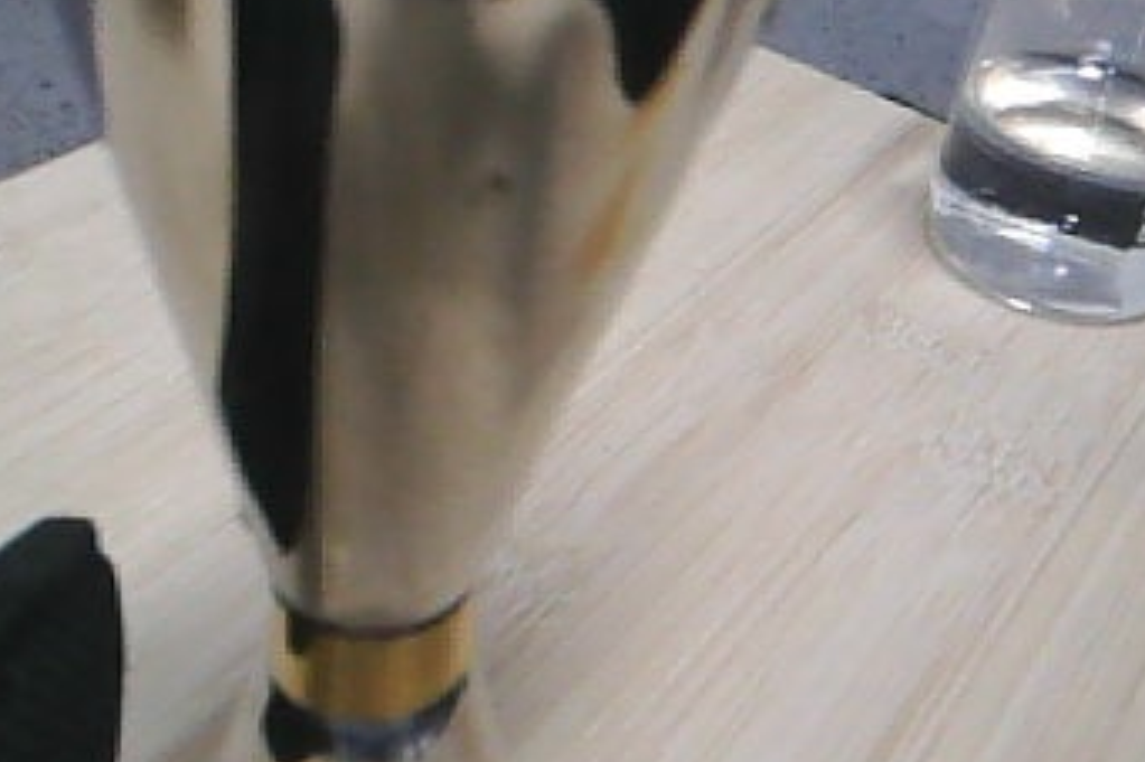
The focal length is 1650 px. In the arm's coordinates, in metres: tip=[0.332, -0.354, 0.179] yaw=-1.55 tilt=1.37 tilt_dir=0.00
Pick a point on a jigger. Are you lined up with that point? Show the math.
Jigger: at (401, 280)
Spot straight below the gripper: (674, 645)
Gap right in the picture ≈ -0.018 m
Gap up in the picture ≈ -0.012 m, after correcting for the viewing angle (in raw pixels, the point is above the landing spot)
Picture right, in the arm's axes = (cos(yaw), sin(yaw)) = (cos(-1.55), sin(-1.55)) = (0.021, -1.000)
Picture up, in the arm's axes = (-sin(yaw), cos(yaw)) = (1.000, 0.021)
Move = gap right × picture right + gap up × picture up = -0.018 × (0.021, -1.000) + (-0.012) × (1.000, 0.021) = (-0.012, 0.018) m
New position = tip + move = (0.332, -0.354) + (-0.012, 0.018) = (0.320, -0.336) m
Length of the move = √((-0.012)² + 0.018²) = 0.022 m
Lined up (within 0.02 m)? 0.022 ≥ 0.02, so no
